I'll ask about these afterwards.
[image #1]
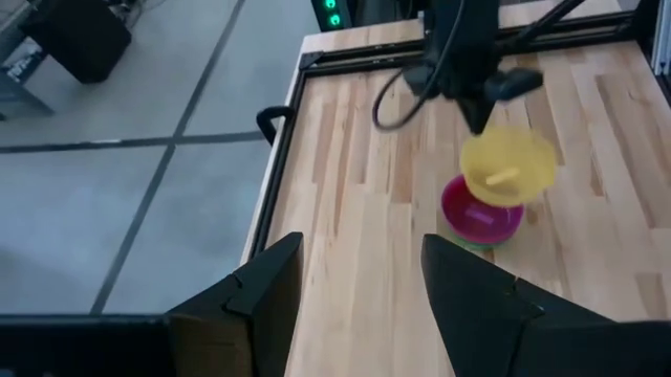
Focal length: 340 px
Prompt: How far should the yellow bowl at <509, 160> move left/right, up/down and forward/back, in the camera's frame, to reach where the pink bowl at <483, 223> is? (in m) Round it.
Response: Left by 0.00 m, down by 0.10 m, forward by 0.08 m

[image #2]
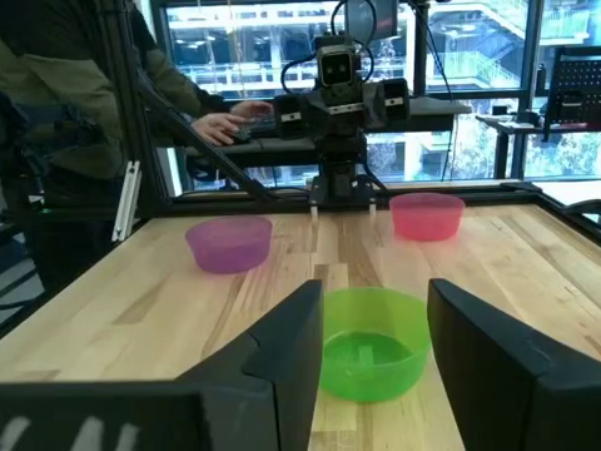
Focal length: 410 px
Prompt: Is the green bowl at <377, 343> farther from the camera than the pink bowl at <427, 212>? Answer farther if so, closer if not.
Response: Closer

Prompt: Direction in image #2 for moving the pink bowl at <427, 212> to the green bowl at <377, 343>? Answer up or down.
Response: Down

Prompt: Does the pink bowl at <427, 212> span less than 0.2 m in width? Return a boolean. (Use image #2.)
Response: True

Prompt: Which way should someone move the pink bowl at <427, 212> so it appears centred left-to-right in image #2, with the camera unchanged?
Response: Left

